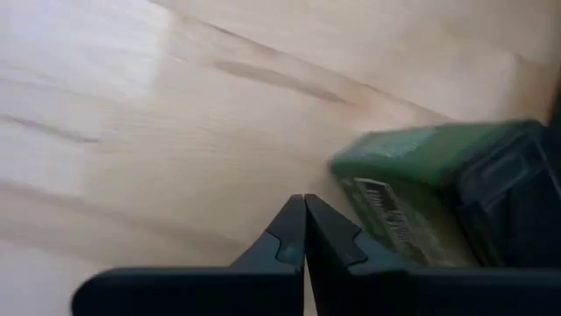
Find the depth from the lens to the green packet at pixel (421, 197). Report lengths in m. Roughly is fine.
Approximately 0.08 meters.
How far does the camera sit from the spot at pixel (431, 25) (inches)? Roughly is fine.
7 inches, roughly.
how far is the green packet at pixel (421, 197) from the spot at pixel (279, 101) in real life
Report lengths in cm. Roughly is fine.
10 centimeters
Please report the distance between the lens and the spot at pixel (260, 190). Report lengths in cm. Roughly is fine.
Approximately 16 centimeters.
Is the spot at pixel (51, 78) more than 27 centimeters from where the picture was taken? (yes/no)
No.
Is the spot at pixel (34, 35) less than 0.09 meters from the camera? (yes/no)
No.
